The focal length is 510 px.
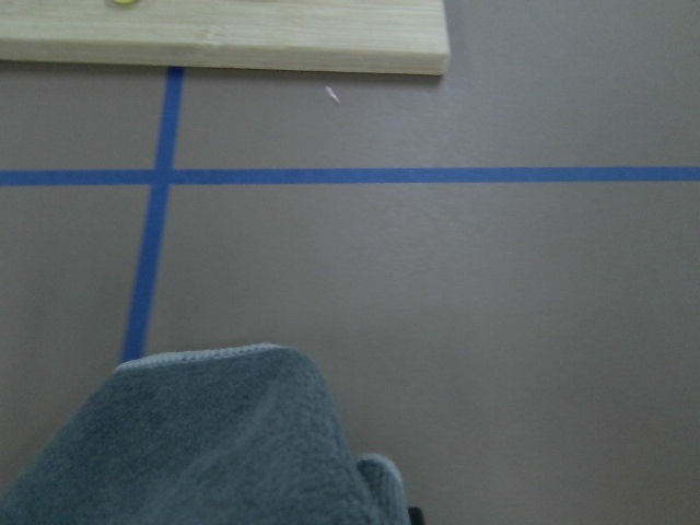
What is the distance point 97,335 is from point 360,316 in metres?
0.122

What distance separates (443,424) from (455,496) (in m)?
0.029

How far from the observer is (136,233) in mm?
256

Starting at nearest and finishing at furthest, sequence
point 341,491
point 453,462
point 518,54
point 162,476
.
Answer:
1. point 341,491
2. point 162,476
3. point 453,462
4. point 518,54

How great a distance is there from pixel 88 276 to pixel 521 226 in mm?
223

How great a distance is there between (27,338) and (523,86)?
1.012 ft

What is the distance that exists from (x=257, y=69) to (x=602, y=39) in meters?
0.235

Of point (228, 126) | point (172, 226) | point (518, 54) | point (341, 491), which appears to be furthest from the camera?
point (518, 54)

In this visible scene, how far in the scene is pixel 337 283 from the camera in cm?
25.2

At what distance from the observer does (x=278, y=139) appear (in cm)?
28.9

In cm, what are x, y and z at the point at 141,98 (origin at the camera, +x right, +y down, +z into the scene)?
(-12.2, -9.4, 29.5)

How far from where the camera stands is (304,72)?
1.028 ft

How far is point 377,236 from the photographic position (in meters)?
0.266

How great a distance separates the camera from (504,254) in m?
0.266

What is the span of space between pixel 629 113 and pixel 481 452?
0.233 metres

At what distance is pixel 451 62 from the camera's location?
32.5 cm

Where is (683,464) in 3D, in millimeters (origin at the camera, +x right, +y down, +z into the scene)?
(149, 91, 226)

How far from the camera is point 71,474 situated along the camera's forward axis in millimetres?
173

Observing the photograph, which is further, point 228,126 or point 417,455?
point 228,126

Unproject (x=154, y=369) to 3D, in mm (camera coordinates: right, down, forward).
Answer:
(-81, 45, 208)

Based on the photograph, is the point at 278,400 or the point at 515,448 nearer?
the point at 278,400

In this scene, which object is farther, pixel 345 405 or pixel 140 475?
pixel 345 405

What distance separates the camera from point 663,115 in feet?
1.045
